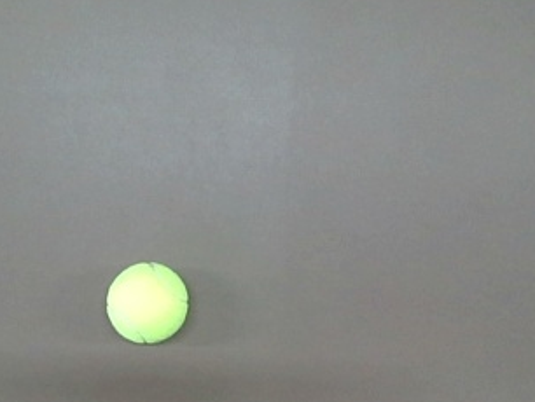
Tell me how wide the tennis ball is. (Unit: mm) Return JSON. -> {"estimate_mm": 64}
